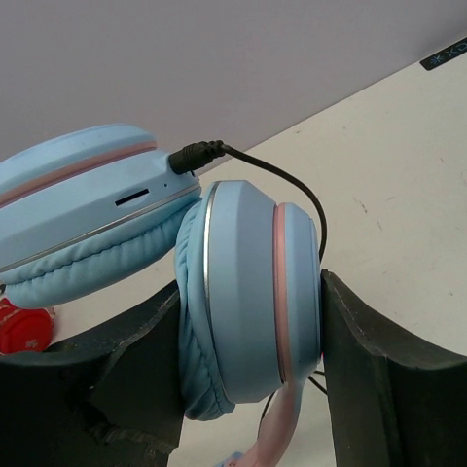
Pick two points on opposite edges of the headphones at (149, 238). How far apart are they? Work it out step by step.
Actual size ≈ 12.6 cm
Edge pixels: (31, 148), (316, 365)
Size in the image = √((316 − 31)² + (365 − 148)²) = 358 px
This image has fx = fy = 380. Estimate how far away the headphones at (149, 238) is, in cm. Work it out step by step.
Distance = focal length × actual size ÷ size in the image = 380 × 12.6 ÷ 358 = 13.4 cm
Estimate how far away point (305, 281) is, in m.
0.120
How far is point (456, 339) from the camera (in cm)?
32.7
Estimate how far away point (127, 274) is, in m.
0.135
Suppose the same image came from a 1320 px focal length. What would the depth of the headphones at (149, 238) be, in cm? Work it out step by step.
Distance = focal length × actual size ÷ size in the image = 1320 × 12.6 ÷ 358 = 46.5 cm
